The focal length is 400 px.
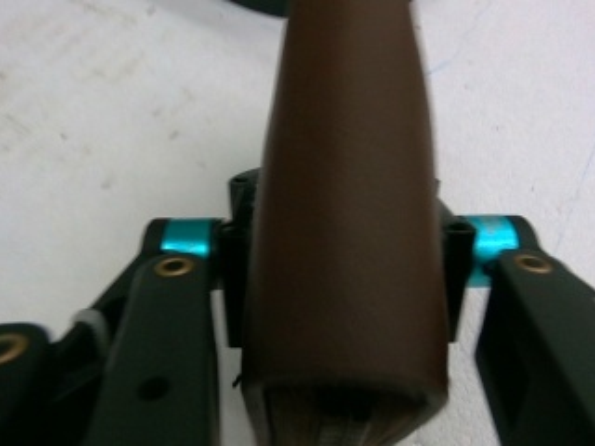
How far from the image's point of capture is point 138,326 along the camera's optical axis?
0.062m

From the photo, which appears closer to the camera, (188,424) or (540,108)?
(188,424)

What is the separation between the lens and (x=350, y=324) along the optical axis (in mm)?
67

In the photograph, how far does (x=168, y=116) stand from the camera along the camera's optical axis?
0.167m

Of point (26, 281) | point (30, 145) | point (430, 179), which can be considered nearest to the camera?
point (430, 179)

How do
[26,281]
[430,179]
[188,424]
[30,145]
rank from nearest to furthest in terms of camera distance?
[188,424], [430,179], [26,281], [30,145]

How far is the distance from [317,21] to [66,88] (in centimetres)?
13.3

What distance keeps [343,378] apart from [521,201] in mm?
124

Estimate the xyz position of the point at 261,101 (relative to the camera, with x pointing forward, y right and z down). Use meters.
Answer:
(0.172, -0.015, -0.052)

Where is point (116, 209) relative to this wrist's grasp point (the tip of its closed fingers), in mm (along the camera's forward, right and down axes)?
(34, -75, -14)

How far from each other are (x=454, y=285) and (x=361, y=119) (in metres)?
0.042

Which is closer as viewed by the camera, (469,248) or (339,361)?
(339,361)

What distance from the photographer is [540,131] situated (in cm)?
17.2

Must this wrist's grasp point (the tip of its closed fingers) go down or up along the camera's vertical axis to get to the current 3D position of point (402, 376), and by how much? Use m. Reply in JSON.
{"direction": "down", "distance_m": 0.017}

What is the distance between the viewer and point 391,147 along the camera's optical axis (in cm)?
8.0

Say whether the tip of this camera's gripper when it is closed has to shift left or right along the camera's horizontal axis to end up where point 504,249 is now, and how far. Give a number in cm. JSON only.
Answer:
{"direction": "right", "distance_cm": 3.4}

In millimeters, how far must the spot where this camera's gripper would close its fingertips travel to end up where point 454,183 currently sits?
73

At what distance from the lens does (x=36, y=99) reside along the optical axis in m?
0.170

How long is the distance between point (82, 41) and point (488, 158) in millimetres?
188

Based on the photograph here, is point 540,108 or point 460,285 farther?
point 540,108

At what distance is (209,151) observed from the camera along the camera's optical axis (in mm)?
159

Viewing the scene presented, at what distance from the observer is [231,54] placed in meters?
0.185

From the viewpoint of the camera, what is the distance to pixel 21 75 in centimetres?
17.6

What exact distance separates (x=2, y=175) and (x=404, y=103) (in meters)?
0.151

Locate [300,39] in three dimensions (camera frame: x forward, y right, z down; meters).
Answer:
(0.091, 0.001, -0.042)

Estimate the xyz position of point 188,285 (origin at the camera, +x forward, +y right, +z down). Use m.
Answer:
(0.072, -0.019, 0.011)

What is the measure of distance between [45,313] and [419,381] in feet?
0.390
